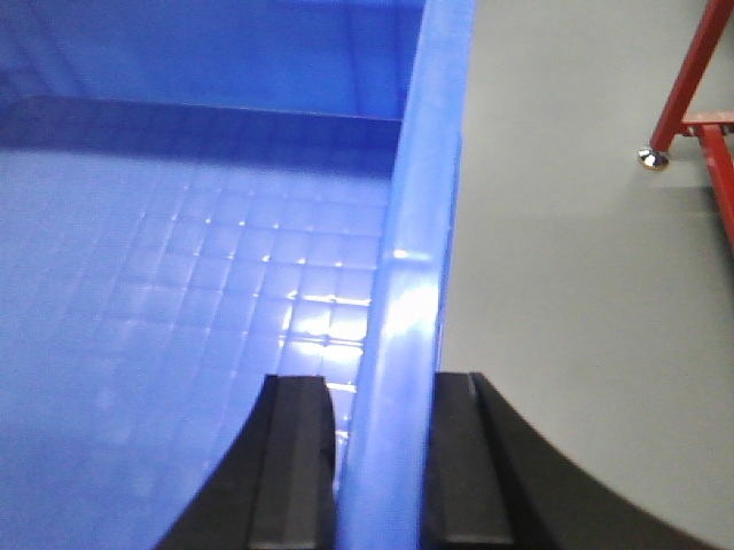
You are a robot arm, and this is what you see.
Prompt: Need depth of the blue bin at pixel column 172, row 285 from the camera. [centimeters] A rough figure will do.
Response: The depth is 30 centimeters.

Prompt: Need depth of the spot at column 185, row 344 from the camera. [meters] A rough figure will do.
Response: 0.29 meters.

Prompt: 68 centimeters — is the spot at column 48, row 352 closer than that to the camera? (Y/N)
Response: Y

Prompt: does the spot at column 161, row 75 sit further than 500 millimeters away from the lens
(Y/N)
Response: N

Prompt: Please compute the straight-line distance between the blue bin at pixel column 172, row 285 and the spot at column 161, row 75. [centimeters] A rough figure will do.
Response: About 14 centimeters apart.

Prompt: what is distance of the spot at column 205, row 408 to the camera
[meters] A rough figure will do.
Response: Estimated at 0.26 meters.

